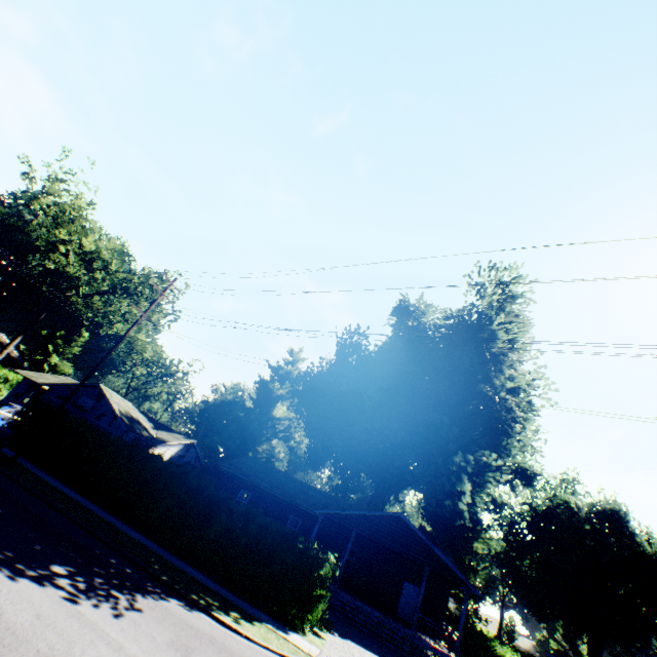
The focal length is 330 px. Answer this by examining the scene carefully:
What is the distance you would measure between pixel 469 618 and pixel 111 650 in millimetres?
33758

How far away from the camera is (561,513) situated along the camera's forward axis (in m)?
46.3

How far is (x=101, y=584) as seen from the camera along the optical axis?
8688 millimetres

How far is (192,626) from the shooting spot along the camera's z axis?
9039 mm

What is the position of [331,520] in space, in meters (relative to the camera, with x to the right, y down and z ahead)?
(0.21, 15.92, 27.17)

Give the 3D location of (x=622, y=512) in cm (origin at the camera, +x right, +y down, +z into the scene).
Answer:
(3685, 2309, 4116)

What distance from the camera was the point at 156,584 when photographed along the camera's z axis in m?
10.6

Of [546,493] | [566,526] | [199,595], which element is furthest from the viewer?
[566,526]

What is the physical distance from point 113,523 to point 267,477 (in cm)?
1760

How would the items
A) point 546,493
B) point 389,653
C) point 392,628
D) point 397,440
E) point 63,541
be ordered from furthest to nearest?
point 546,493, point 397,440, point 392,628, point 389,653, point 63,541

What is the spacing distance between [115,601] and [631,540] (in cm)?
5429

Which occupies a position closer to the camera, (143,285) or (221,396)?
(143,285)

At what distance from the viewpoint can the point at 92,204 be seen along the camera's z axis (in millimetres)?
40406

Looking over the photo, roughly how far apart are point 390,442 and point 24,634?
2516 centimetres

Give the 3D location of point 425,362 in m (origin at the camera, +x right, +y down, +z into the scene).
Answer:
(8.22, 2.91, 27.84)

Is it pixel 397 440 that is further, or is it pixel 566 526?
pixel 566 526

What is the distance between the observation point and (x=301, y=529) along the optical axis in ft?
88.9

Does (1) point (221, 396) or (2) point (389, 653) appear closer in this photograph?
(2) point (389, 653)

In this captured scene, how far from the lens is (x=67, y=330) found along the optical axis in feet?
214

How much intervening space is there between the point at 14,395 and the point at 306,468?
5528 cm

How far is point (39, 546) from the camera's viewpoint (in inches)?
353

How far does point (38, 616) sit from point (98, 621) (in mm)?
1274

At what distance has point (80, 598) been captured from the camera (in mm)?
7559
